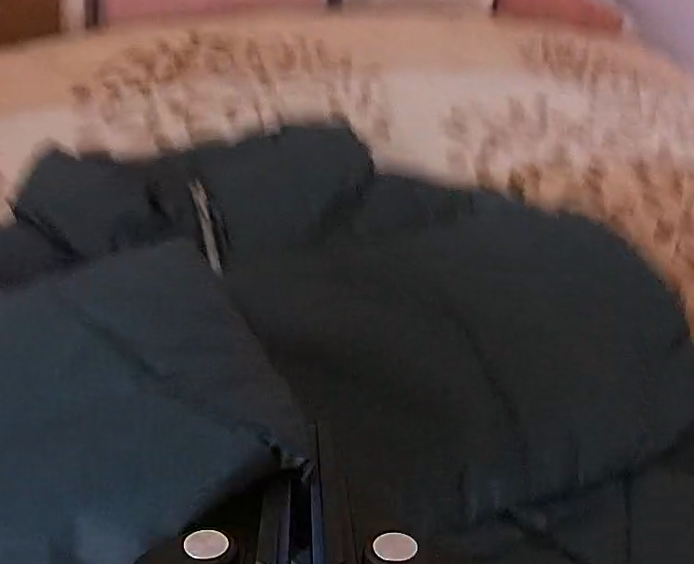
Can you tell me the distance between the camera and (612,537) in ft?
0.622

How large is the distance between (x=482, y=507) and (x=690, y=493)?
0.330 feet

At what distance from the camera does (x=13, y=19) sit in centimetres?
70.5

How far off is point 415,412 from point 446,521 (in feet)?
0.156

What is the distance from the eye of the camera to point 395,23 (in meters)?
0.856

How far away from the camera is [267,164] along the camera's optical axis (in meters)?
0.373

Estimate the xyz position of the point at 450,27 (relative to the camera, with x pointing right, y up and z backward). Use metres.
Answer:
(0.184, 0.436, -0.881)

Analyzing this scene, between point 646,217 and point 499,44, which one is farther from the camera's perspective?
point 499,44

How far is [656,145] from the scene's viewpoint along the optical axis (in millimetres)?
616

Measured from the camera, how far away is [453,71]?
0.694 metres

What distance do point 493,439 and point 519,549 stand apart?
0.048 m

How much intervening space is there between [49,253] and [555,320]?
28.5 centimetres

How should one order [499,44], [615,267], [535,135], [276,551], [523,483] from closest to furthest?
[276,551], [523,483], [615,267], [535,135], [499,44]

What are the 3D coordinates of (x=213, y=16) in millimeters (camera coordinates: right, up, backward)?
(-208, 433, -816)

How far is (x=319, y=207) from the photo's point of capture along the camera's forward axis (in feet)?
1.150

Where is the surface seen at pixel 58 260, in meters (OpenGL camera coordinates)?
(-0.167, 0.014, -0.294)

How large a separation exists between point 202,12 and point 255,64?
26.7cm

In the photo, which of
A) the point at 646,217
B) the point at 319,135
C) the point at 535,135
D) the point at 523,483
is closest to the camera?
the point at 523,483

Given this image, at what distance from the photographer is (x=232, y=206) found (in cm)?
34.0

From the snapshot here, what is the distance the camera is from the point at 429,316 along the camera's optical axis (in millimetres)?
266

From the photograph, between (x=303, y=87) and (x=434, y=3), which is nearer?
(x=303, y=87)

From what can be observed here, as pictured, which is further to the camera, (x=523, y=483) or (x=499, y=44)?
(x=499, y=44)

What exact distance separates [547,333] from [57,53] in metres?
0.741
